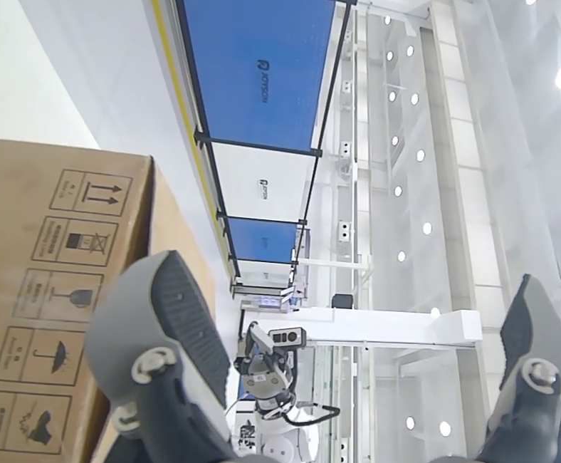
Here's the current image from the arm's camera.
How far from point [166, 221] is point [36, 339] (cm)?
Approx. 12.6 centimetres
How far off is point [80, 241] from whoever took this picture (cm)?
Approx. 25.3 centimetres
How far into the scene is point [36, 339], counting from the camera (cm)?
Approx. 22.4 centimetres
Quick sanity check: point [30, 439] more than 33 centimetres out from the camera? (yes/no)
No
